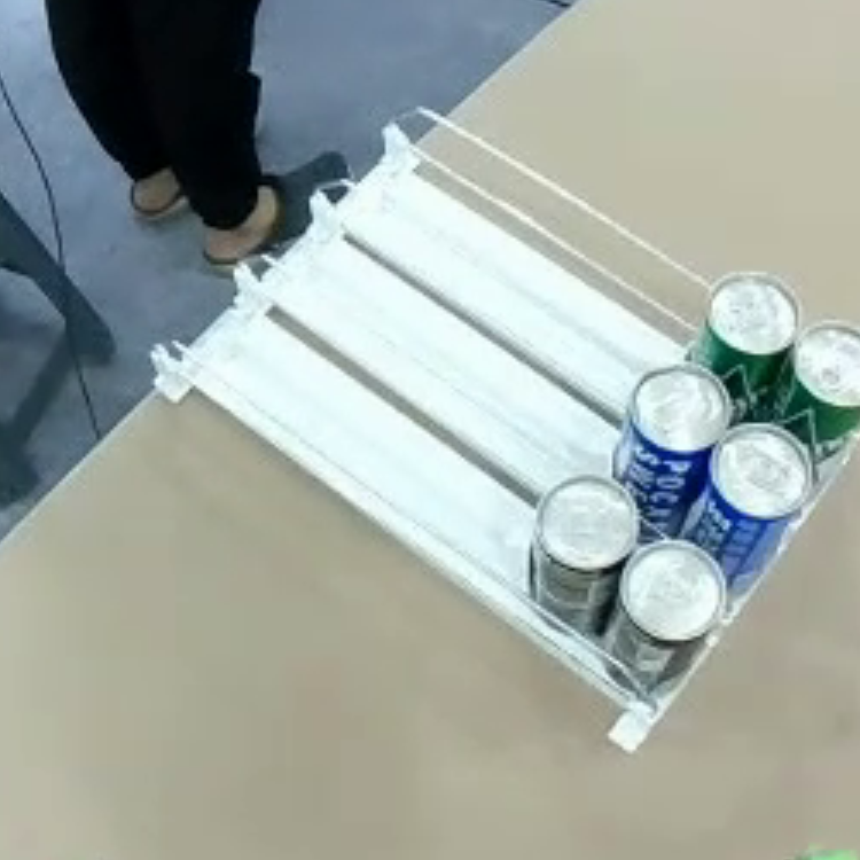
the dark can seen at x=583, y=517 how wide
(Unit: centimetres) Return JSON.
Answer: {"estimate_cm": 4.6}
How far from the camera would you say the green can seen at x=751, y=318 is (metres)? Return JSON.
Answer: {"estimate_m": 0.638}
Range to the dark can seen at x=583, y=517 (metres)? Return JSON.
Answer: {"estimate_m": 0.615}
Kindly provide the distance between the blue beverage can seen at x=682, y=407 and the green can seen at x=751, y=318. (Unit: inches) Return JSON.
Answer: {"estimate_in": 2.7}
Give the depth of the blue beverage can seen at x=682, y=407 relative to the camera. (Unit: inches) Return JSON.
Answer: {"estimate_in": 24.3}
